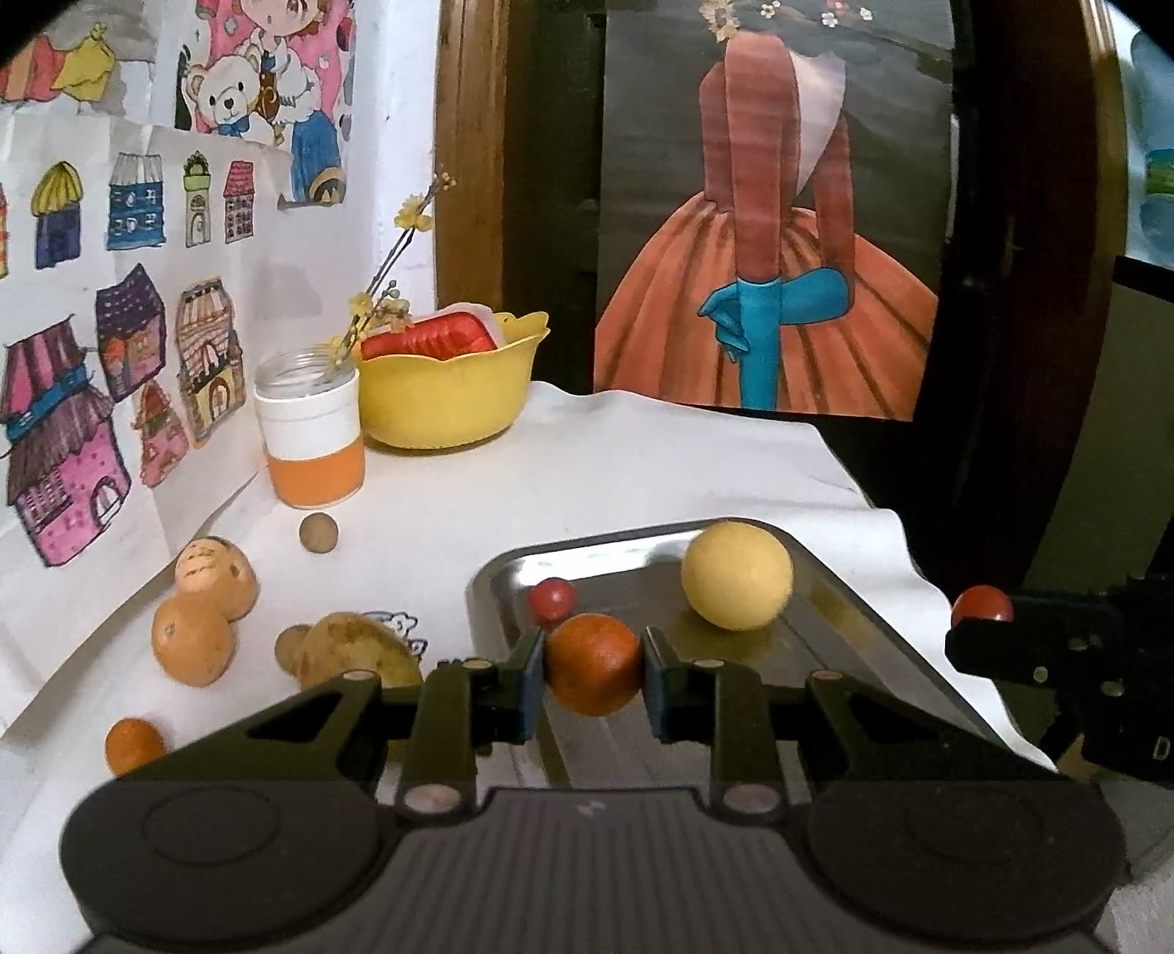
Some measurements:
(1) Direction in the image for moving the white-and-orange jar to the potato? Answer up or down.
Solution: Down.
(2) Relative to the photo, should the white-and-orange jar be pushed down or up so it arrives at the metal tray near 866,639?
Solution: Down.
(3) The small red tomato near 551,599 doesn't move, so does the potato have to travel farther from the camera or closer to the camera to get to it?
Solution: Farther.
